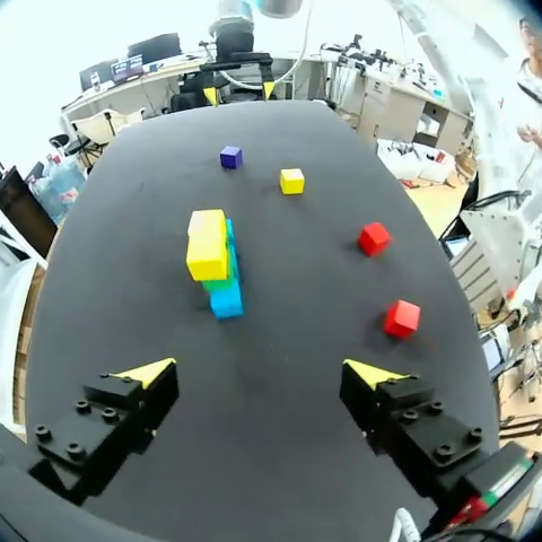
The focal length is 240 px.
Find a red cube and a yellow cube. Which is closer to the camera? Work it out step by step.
Red cube: pixel (403, 315), depth ≈ 22.6 cm
Yellow cube: pixel (206, 248), depth ≈ 19.8 cm
Compare the depths: 19.8 < 22.6
Closer to the camera: yellow cube
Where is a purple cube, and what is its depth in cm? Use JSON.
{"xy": [230, 157], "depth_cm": 38.2}
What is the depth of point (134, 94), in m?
1.894
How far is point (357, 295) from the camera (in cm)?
27.2
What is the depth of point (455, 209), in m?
1.507
